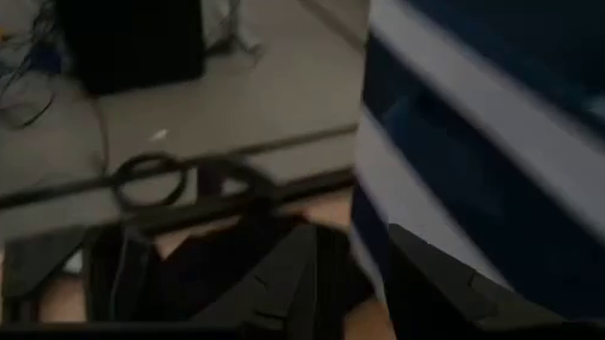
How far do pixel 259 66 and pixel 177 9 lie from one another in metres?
0.543

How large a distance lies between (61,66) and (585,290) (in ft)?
7.470

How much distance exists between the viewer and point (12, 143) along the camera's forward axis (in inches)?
62.15

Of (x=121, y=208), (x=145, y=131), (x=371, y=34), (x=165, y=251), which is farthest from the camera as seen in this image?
(x=145, y=131)

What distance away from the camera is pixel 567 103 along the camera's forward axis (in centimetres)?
14.2

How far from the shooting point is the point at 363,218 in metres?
0.363

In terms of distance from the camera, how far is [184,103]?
190.9cm

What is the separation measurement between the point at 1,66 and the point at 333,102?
5.315ft

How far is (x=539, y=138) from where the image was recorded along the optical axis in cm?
15.8

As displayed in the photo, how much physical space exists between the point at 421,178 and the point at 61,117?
187.4 centimetres

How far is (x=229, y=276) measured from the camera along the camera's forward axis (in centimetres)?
34.6

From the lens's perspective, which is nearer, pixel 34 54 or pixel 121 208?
pixel 121 208

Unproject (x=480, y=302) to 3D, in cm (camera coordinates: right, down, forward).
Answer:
(2.9, 2.2, 6.3)

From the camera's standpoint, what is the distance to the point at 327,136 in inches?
71.08

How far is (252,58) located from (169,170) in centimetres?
101.8

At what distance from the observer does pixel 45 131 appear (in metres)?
1.647

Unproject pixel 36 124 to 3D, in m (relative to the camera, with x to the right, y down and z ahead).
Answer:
(-1.125, -0.193, 1.673)

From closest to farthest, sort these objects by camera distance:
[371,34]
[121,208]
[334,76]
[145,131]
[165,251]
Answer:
[371,34]
[165,251]
[121,208]
[145,131]
[334,76]

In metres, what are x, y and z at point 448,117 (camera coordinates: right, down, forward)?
(0.081, -0.029, 0.213)

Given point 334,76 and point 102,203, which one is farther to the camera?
point 334,76

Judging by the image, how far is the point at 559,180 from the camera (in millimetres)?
154

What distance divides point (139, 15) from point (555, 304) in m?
1.985
